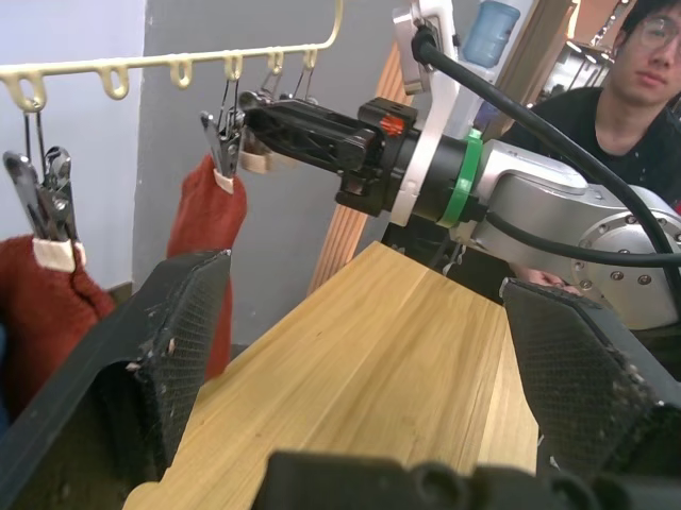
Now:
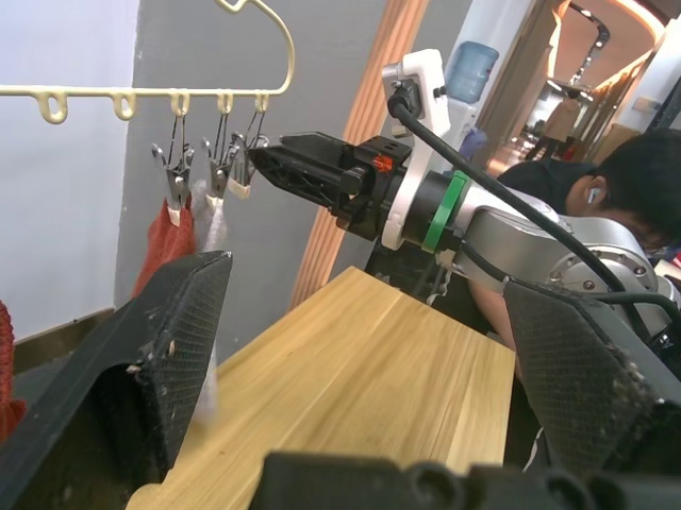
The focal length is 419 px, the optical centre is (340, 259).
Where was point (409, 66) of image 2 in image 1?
moved
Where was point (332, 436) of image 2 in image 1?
[367, 417]
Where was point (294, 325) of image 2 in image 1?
[321, 303]
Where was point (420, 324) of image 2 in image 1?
[448, 300]
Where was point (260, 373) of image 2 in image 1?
[290, 353]
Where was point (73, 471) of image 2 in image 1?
on the gripper
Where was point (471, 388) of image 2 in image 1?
[503, 366]
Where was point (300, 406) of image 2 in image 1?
[333, 386]
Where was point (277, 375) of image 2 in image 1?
[308, 355]
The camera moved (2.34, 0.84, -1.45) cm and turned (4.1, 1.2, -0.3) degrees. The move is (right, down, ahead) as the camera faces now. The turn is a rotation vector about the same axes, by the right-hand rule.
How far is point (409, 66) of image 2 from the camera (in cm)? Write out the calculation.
In image 1: it moved, so can't triangulate
Depth by eye ≈ 22.7 cm
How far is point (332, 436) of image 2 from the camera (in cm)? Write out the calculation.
In image 1: (367, 417)
Lens distortion: small
With the camera's turn undone = (367, 417) rotated by (-4.1, -1.2, 0.3) degrees = (358, 452)
Parallax in x = 358 - 332 = 26 px
Pixels from centre = 358 - 340 = 18 px
Depth = (focal length * move right - pixels from centre * move ahead) / parallax = (419 * 2.34 - 18 * (-1.45)) / 26 = (980.46 - (-26.1)) / 26 = 1006.56 / 26 = 38.7 cm
